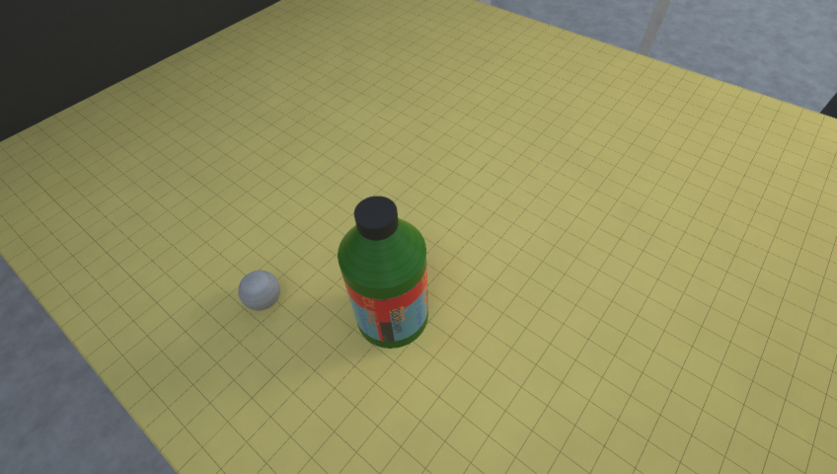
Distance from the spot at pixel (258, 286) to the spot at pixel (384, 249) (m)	0.159 meters
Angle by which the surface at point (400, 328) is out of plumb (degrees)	0°
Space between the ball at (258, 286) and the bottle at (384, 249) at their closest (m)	0.074 meters
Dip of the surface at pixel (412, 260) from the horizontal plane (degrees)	55°
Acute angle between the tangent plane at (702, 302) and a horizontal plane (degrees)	0°
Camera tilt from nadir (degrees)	37°
